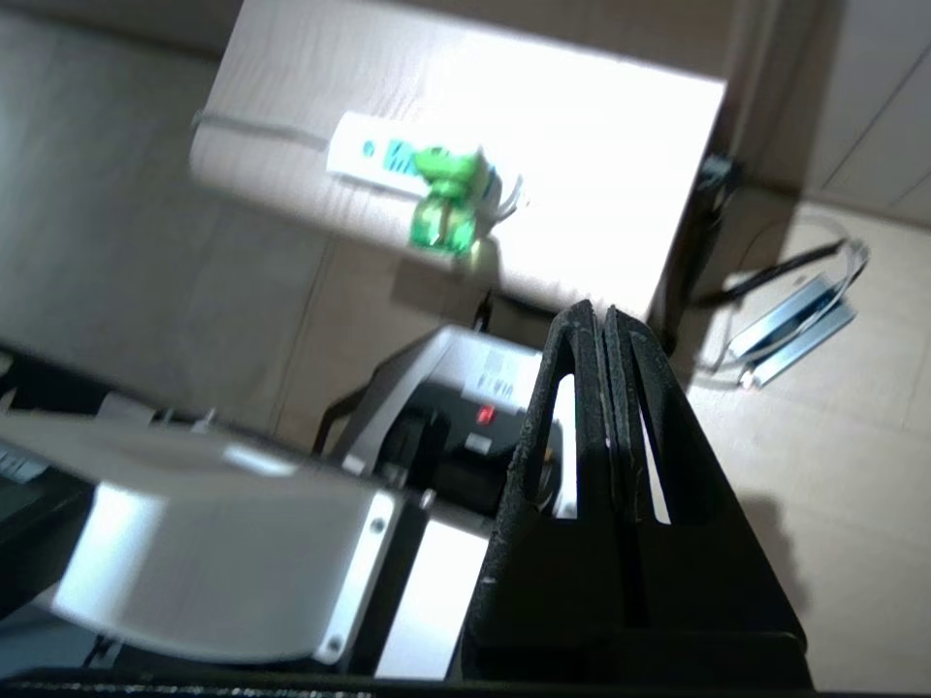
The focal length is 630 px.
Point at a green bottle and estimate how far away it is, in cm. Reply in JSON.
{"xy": [454, 173], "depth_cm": 47.5}
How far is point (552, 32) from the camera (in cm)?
57.5
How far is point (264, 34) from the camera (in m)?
0.622
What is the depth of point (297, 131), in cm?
60.4
